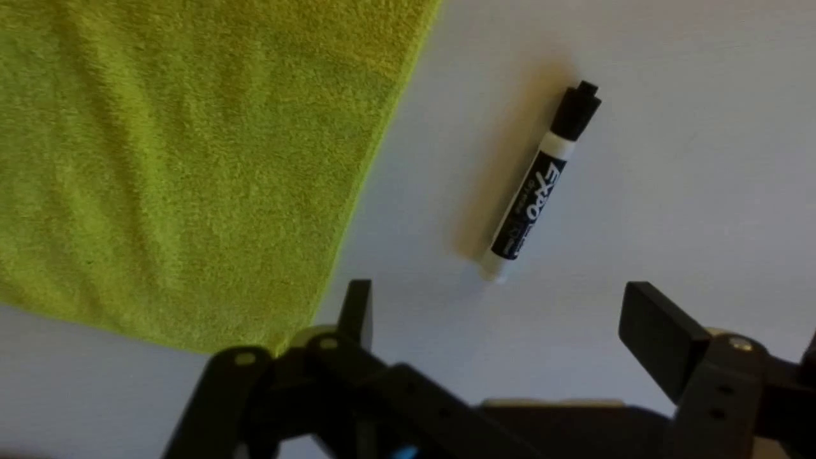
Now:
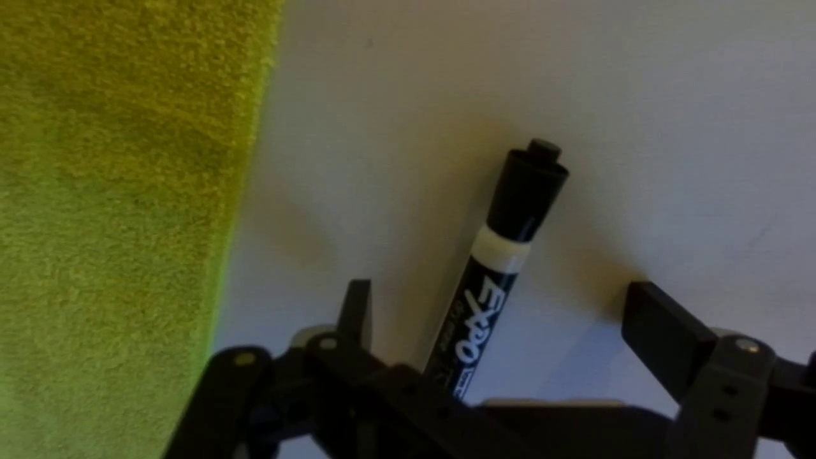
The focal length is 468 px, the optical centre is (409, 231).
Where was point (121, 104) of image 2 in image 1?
[327, 52]
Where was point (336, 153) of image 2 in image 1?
[460, 88]
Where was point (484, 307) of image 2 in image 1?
[547, 182]
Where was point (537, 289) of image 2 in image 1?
[569, 176]
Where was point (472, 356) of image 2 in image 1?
[535, 214]
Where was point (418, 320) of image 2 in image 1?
[493, 201]
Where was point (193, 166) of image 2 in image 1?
[367, 95]
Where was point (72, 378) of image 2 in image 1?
[236, 258]
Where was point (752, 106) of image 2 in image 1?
[694, 64]
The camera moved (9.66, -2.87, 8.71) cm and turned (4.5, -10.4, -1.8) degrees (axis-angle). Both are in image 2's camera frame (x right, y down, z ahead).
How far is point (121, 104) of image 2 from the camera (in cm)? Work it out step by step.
Match in image 1: (327, 52)
Lens distortion: small
Without the rotation = (327, 52) rotated by (-4.5, 10.4, 1.8) degrees = (419, 94)
Shift in x = 419 - 121 = 298 px
Pixels from centre = 419 - 409 = 10 px
Depth = (focal length × move right - pixels from centre × move ahead) / shift = (468 × 9.66 - 10 × 8.71) / 298 = (4520.88 - 87.1) / 298 = 4433.78 / 298 = 14.9 cm
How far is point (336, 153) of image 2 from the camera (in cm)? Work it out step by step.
Match in image 1: (460, 88)
Lens distortion: small
Without the rotation = (460, 88) rotated by (-4.5, 10.4, 1.8) degrees = (551, 126)
Shift in x = 551 - 336 = 215 px
Pixels from centre = 551 - 409 = 142 px
Depth = (focal length × move right - pixels from centre × move ahead) / shift = (468 × 9.66 - 142 × 8.71) / 215 = (4520.88 - 1236.82) / 215 = 3284.06 / 215 = 15.3 cm
